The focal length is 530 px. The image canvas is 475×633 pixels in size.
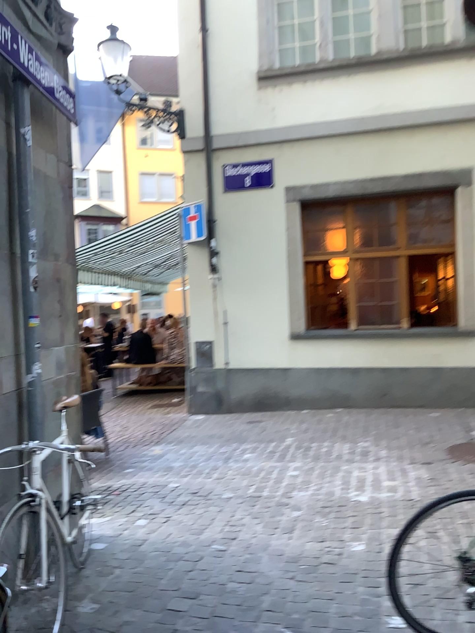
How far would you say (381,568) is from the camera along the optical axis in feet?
9.19

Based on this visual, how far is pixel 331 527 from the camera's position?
132 inches

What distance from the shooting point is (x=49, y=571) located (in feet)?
6.94

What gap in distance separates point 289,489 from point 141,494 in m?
1.19

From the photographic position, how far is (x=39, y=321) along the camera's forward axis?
3.05 metres

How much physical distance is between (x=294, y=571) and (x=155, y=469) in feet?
7.98

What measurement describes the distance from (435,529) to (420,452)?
1847 mm

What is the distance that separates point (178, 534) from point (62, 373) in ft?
4.14

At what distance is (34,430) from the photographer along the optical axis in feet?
9.29

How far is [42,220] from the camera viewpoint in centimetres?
307

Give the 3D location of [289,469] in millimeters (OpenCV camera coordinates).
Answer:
(476, 1439, 4723)

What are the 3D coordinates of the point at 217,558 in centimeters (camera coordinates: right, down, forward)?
(-11, 141, 298)

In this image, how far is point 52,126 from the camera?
10.5 ft

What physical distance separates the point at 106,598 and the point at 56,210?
2.20 metres

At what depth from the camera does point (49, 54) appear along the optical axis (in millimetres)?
3268

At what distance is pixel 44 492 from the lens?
224 cm

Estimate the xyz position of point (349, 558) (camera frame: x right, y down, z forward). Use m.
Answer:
(0.62, 1.37, 2.90)
